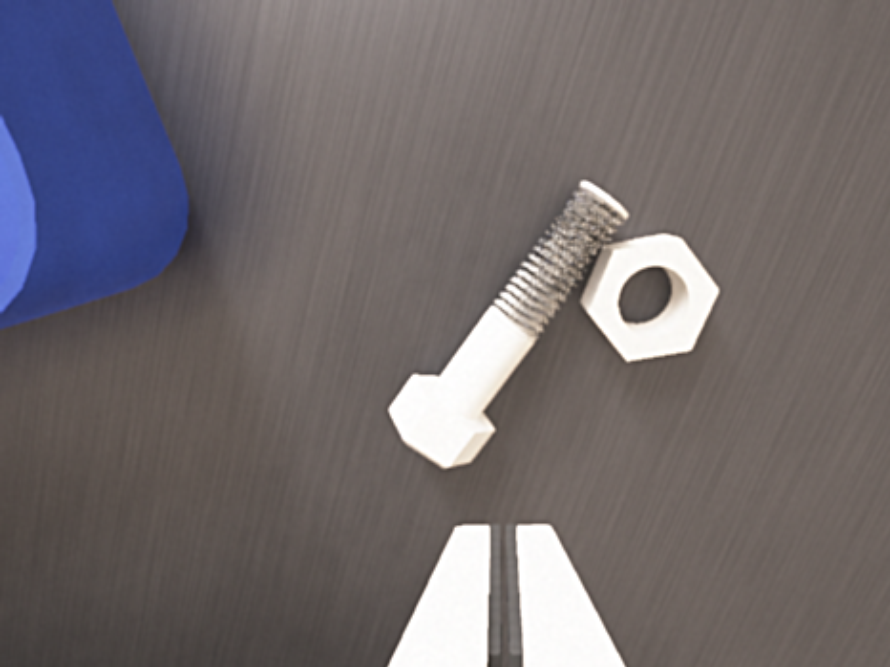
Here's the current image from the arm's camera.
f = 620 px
Would moving the gripper 2 inches in its pointing direction leave it still before the bolt? Answer yes or no.
yes

Relative move from jaws to the nut?
2.5 inches right, then 1.0 inches up, then 4.2 inches forward

how far left-right is pixel <155, 79> relative to the hand
4.6 inches left

wrist camera vertical offset from the gripper axis to the bolt
0.7 inches up

What horizontal-and-vertical displacement aligns the gripper with pixel <25, 216>?
4.4 inches left, then 2.5 inches up

Up or down from the gripper's aim in the wrist cam: how far to pixel <155, 79>?
4.0 inches up

